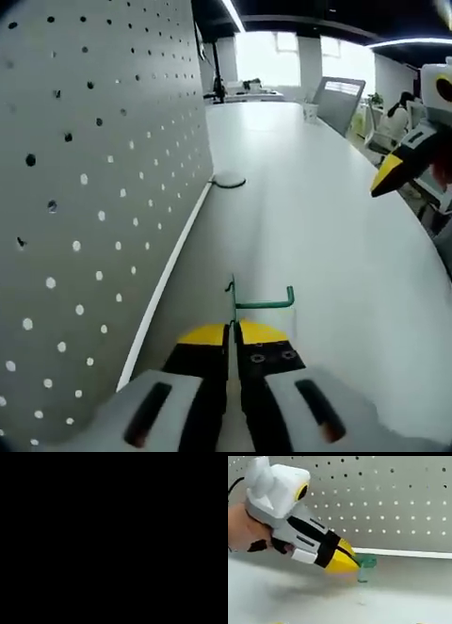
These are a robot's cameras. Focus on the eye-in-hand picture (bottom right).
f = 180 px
The green hook @ column 364, row 564 and the spot at pixel column 273, row 568 are 21.9 centimetres apart.
Measured from the camera, the green hook @ column 364, row 564 is 26.0 centimetres away.
From the camera's viewpoint, the closer of the spot at pixel column 429, row 591 and the spot at pixel column 301, row 507 is the spot at pixel column 429, row 591.
From the spot at pixel column 420, row 461 to the spot at pixel column 409, row 540 it is 13.5 centimetres.
Measured point to point, the spot at pixel column 301, row 507 and the spot at pixel column 429, row 591 are 23.2 centimetres apart.
